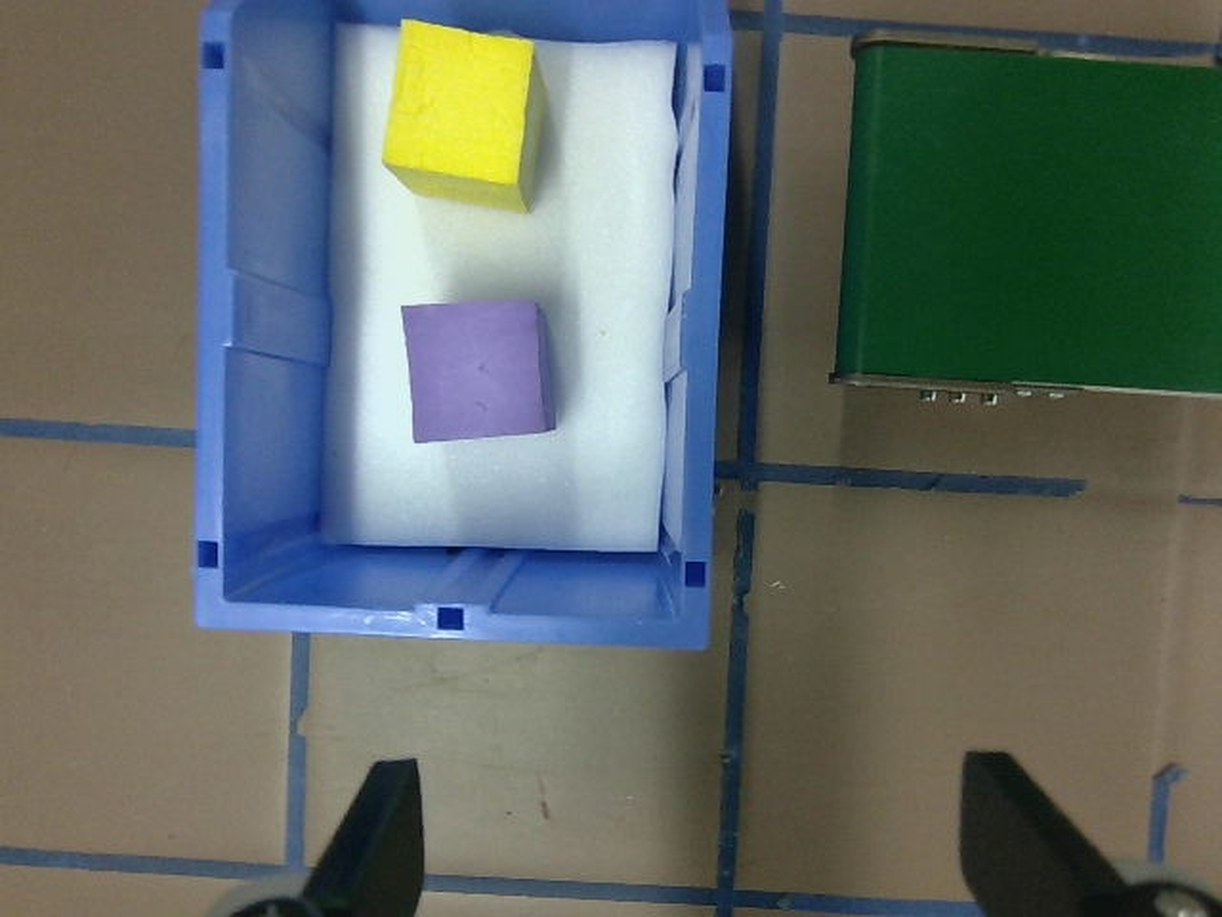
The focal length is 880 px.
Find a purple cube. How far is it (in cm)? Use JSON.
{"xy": [478, 369], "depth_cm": 37.9}
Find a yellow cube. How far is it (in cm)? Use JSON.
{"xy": [463, 109], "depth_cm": 37.3}
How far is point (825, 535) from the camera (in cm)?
47.4
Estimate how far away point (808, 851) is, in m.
0.484
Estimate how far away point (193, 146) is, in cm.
46.6
